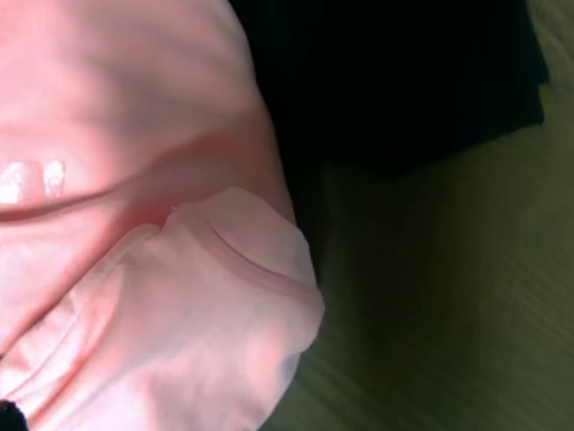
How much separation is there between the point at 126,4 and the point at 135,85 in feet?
0.080

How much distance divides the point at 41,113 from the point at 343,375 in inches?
6.56

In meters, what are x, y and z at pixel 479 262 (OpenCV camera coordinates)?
(0.089, 0.022, 0.266)

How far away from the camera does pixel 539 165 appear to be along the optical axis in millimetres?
269

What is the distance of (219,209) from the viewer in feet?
0.540

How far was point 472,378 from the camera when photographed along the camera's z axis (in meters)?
0.269

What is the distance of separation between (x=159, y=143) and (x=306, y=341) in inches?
3.17

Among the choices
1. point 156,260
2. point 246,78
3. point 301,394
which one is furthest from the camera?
point 301,394

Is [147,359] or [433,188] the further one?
[433,188]

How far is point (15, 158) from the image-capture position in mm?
173

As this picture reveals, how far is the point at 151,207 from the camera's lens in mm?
174

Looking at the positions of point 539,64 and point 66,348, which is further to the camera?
point 539,64

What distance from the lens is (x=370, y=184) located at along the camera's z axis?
25.5 centimetres

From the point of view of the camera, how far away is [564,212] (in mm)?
273

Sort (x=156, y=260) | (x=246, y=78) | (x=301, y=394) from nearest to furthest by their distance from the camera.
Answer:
(x=156, y=260)
(x=246, y=78)
(x=301, y=394)

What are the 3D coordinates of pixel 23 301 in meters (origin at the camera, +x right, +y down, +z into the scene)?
(-0.080, 0.026, 0.174)

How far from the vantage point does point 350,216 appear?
0.834 feet

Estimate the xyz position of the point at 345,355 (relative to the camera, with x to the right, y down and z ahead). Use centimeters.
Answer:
(2.6, 6.3, 25.8)

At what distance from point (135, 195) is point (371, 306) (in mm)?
126

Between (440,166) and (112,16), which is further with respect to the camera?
(440,166)

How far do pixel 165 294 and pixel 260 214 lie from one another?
0.035 metres

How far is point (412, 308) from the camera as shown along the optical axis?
0.262 m

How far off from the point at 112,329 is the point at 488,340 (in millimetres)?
182
